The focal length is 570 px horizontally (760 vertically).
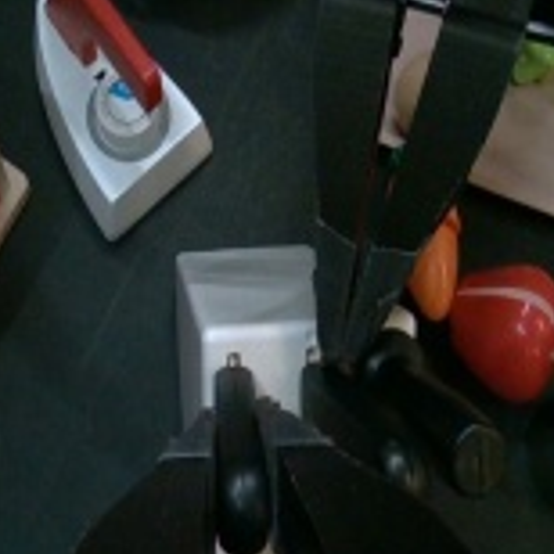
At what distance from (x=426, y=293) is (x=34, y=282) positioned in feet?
0.660

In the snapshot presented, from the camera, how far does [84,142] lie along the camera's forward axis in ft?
0.936

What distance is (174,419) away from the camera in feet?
0.901

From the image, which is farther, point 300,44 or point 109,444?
point 300,44

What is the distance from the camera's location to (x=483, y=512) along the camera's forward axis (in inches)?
11.17

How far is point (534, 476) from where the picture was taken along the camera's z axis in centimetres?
29.1

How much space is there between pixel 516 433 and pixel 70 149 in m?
0.256

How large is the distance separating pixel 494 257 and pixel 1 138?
278 mm

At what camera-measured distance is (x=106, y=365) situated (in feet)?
0.910

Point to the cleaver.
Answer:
(246, 494)

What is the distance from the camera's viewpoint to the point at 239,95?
1.102 feet

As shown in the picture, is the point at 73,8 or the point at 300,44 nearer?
the point at 73,8

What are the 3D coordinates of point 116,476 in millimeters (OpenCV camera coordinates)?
(-77, 73, 262)

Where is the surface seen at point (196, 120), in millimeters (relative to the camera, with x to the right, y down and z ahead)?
(-43, -62, 301)

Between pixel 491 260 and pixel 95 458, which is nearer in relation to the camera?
pixel 95 458

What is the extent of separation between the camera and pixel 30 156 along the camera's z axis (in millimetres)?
304

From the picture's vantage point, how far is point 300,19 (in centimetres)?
35.8

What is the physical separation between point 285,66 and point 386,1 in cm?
19.2
